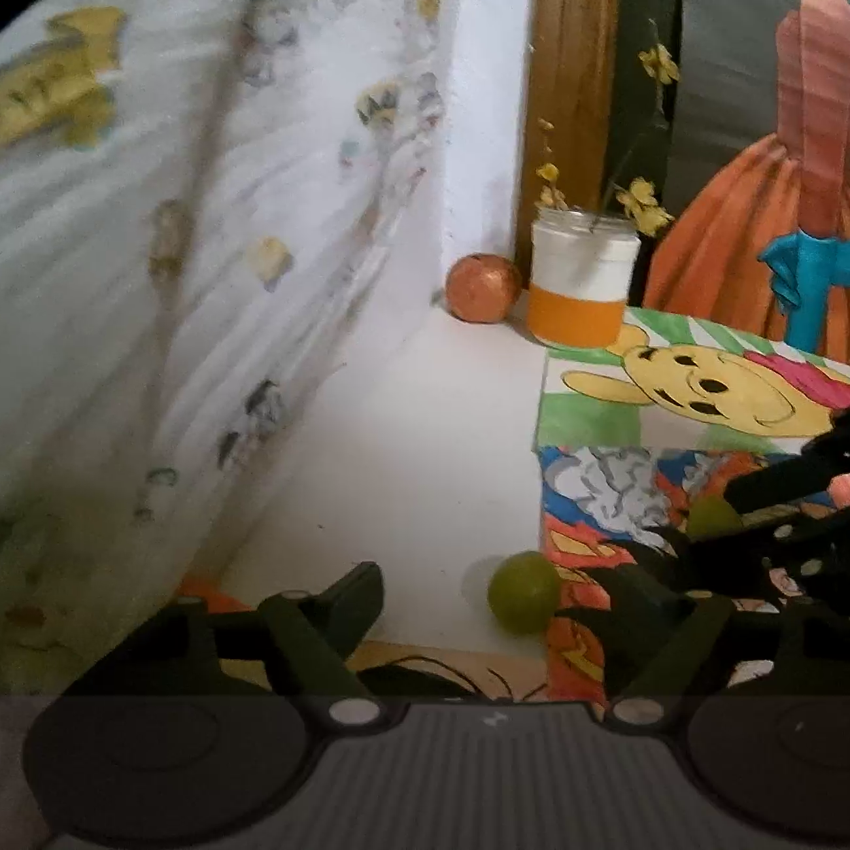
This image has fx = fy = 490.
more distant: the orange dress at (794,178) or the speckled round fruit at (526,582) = orange dress
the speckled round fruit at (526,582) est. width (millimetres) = 25
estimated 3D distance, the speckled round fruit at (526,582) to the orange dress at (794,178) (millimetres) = 712
